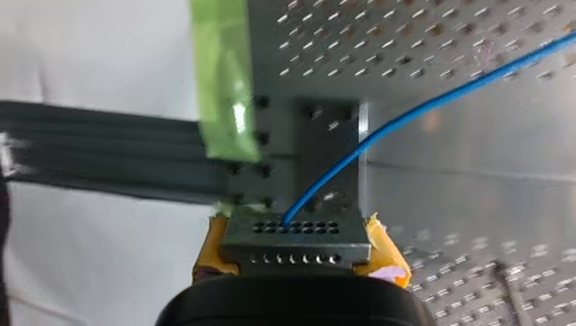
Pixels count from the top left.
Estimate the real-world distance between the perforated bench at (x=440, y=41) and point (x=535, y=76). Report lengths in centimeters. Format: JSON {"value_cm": 6.5}
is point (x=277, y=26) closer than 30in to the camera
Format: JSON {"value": true}
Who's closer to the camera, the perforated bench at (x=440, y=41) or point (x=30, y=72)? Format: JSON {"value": "perforated bench at (x=440, y=41)"}
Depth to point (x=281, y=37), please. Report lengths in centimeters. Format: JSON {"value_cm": 31.8}
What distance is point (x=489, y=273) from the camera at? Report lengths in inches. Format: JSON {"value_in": 12.3}
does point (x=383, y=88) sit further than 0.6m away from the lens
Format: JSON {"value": false}
